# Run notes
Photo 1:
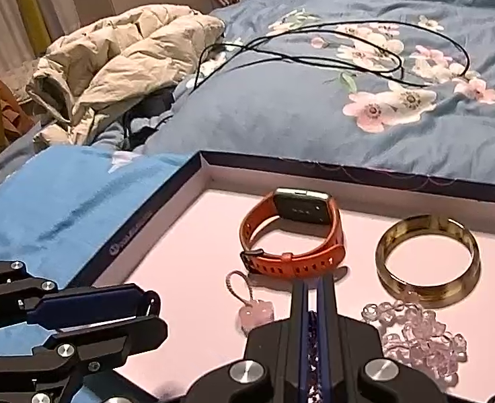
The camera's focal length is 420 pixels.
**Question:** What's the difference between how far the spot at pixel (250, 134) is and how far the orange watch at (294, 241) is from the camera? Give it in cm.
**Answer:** Around 27.1 cm deeper.

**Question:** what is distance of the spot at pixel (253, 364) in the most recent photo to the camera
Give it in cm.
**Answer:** The camera is 8.4 cm from the spot at pixel (253, 364) in the most recent photo.

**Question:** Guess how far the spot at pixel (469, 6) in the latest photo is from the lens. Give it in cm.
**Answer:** Looks like 82.9 cm.

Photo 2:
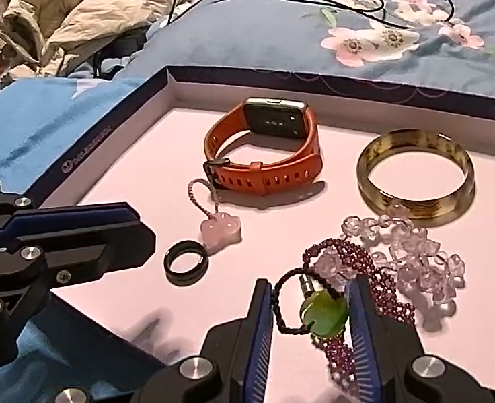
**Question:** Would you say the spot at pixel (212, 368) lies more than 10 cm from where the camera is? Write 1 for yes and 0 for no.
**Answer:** 0

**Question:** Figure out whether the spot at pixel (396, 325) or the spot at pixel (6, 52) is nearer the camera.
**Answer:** the spot at pixel (396, 325)

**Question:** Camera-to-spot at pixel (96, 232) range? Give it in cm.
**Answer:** 14.1 cm, roughly.

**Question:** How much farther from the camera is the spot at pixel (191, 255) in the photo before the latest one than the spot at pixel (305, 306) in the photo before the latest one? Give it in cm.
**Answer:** 18.9 cm.

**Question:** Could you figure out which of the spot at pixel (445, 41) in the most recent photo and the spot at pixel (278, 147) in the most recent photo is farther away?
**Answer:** I'd go with the spot at pixel (445, 41) in the most recent photo.

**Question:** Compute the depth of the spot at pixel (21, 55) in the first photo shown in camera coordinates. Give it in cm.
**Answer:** Depth: 227.4 cm.

